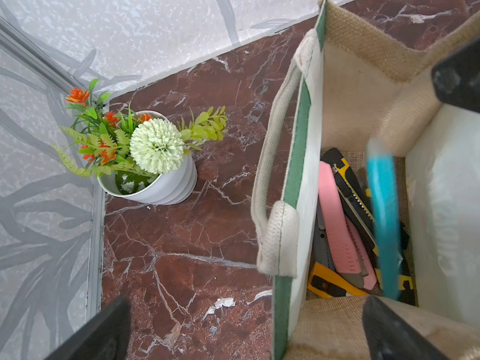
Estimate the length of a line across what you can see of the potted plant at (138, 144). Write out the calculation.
True span ≈ 12.7 cm
Opposite edges: (127, 198), (146, 110)
Span in the image = √((146 − 127)² + (198 − 110)²) = 90 px
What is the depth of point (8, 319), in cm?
33.8
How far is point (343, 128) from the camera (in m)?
0.278
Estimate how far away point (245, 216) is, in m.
0.380
